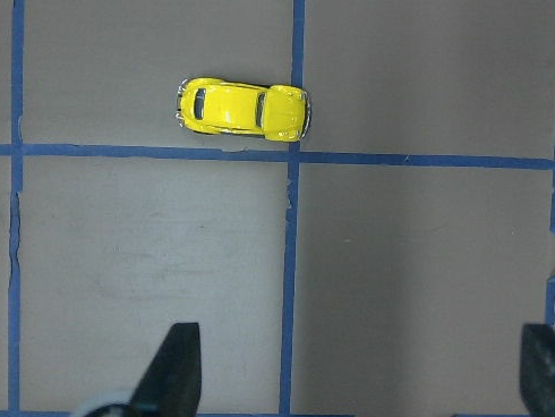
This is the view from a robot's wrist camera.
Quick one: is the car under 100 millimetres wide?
yes
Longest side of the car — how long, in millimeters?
112
